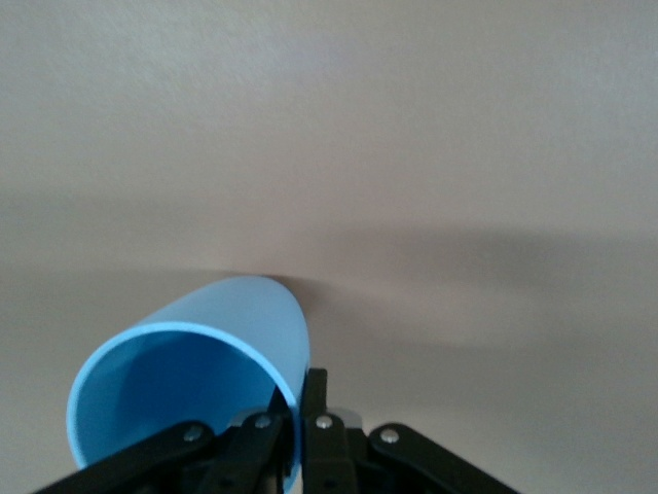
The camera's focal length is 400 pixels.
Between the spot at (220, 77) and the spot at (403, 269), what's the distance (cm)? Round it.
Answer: 14 cm
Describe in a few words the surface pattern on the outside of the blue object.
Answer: Plain and smooth, no pattern
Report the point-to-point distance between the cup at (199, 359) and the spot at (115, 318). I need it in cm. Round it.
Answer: 8 cm
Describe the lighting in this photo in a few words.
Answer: Dim, with soft shadows
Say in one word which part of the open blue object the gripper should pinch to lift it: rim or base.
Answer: Rim
